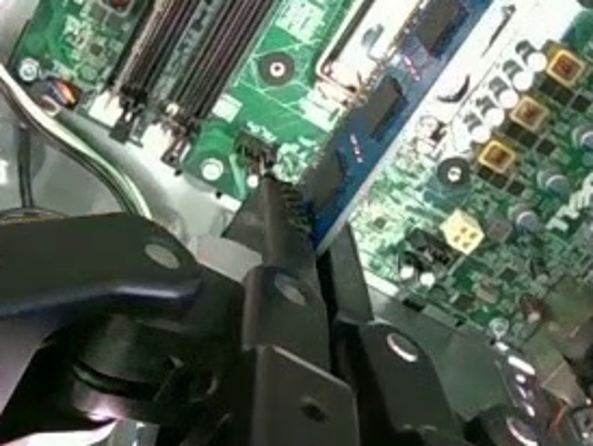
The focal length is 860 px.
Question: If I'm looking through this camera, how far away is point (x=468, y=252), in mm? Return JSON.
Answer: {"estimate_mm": 332}

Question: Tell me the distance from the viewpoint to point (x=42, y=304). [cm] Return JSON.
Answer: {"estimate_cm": 9.5}

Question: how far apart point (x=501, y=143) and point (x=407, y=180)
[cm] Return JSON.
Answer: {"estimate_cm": 3.5}

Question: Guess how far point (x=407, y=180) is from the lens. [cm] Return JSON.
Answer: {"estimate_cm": 31.9}

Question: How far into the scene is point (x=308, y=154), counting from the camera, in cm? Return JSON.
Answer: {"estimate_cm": 31.3}

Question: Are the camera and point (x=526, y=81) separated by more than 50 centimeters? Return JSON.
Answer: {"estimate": false}

